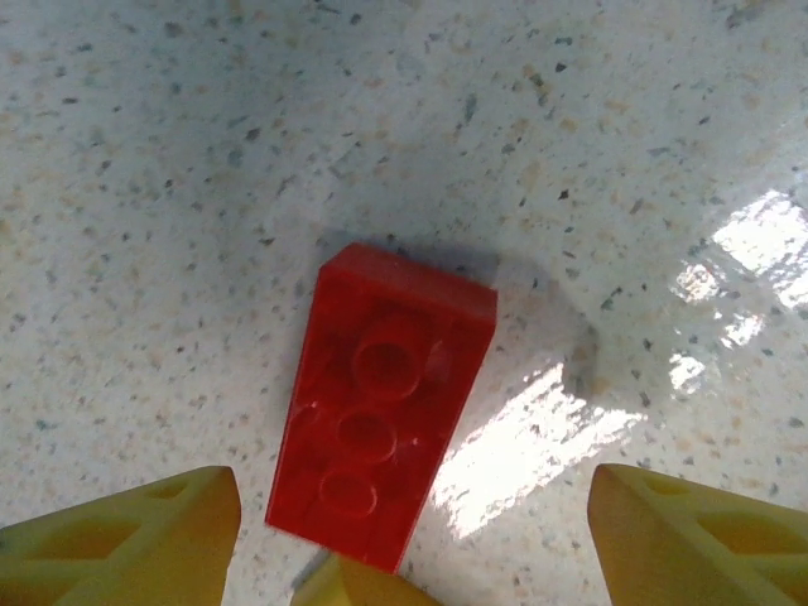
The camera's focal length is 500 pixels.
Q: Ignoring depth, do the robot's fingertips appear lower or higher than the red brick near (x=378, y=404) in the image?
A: lower
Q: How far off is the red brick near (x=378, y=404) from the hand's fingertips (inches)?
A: 0.7 in
